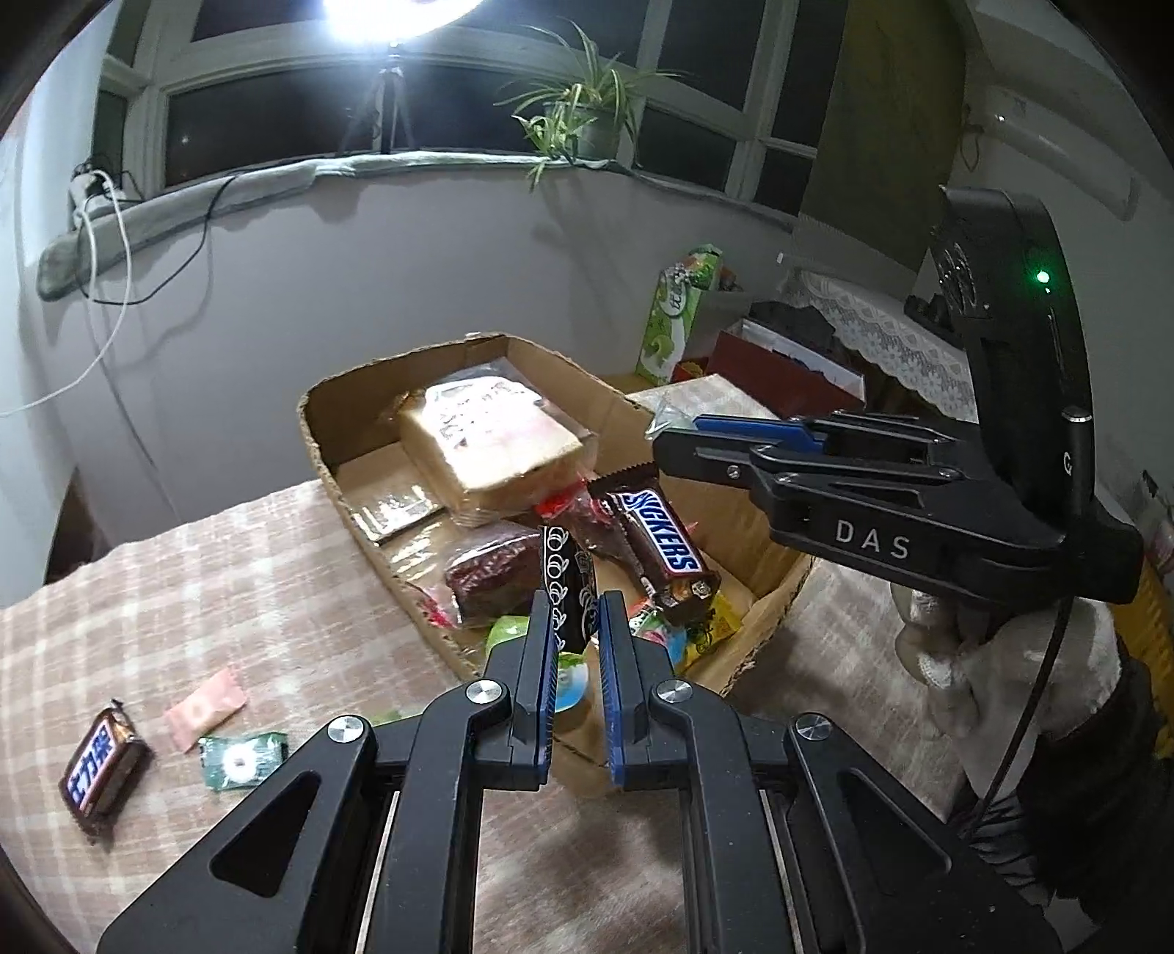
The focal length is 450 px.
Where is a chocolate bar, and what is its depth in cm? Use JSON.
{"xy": [674, 574], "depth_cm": 19.1}
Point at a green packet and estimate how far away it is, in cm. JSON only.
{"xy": [258, 756], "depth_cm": 12.7}
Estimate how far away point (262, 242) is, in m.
0.395
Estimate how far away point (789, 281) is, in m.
1.068
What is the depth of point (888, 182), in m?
0.945
